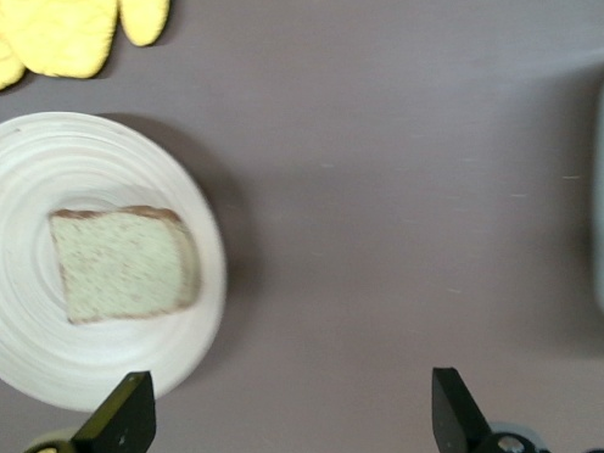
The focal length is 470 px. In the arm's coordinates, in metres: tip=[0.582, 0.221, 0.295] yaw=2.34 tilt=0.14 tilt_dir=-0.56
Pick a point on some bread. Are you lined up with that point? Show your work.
Bread: at (128, 259)
Spot straight below the gripper: (353, 221)
Offset right in the image ≈ -0.214 m
Offset up in the image ≈ -0.032 m
Image right, in the arm's axes = (cos(yaw), sin(yaw)) = (cos(2.34), sin(2.34)) = (-0.696, 0.718)
Image up, in the arm's axes = (-sin(yaw), cos(yaw)) = (-0.718, -0.696)
Move = offset right · image right + offset up · image up = -0.214 · (-0.696, 0.718) + (-0.032) · (-0.718, -0.696) = (0.172, -0.131) m
Target = tip + move = (0.582, 0.221) + (0.172, -0.131) = (0.754, 0.090) m
Length of the move = √(0.172² + (-0.131)²) = 0.216 m
Lined up (within 0.02 m)? 0.216 ≥ 0.02, so no
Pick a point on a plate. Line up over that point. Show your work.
Plate: at (35, 165)
Spot straight below the gripper: (353, 221)
Offset right in the image ≈ -0.307 m
Offset up in the image ≈ 0.059 m
Image right, in the arm's axes = (cos(yaw), sin(yaw)) = (cos(2.34), sin(2.34)) = (-0.696, 0.718)
Image up, in the arm's axes = (-sin(yaw), cos(yaw)) = (-0.718, -0.696)
Move = offset right · image right + offset up · image up = -0.307 · (-0.696, 0.718) + 0.059 · (-0.718, -0.696) = (0.171, -0.261) m
Target = tip + move = (0.582, 0.221) + (0.171, -0.261) = (0.753, -0.040) m
Length of the move = √(0.171² + (-0.261)²) = 0.312 m
Lined up before the move (within 0.02 m)? 0.312 ≥ 0.02, so no
